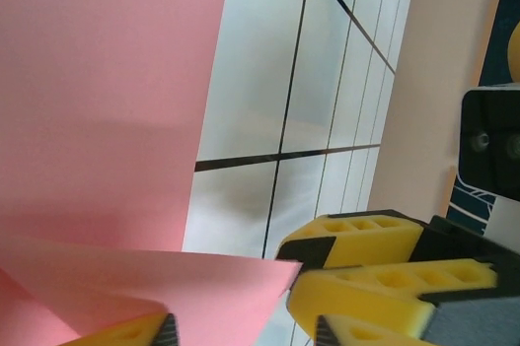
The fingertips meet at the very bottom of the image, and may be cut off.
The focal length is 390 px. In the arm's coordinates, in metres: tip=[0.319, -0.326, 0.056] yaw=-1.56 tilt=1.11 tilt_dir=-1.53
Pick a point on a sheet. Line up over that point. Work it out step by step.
Sheet: at (75, 99)
Where the gripper would land: (190, 310)
Gap right in the picture ≈ 0.000 m
Gap up in the picture ≈ 0.051 m
Picture right, in the arm's axes = (cos(yaw), sin(yaw)) = (cos(-1.56), sin(-1.56)) = (0.011, -1.000)
Picture up, in the arm's axes = (-sin(yaw), cos(yaw)) = (1.000, 0.011)
Move = gap right × picture right + gap up × picture up = 0.000 × (0.011, -1.000) + 0.051 × (1.000, 0.011) = (0.051, 0.001) m
Target = tip + move = (0.319, -0.326) + (0.051, 0.001) = (0.370, -0.325) m
Distance to move = √(0.051² + 0.001²) = 0.051 m
Lined up before moving (within 0.02 m)? 0.051 ≥ 0.02, so no
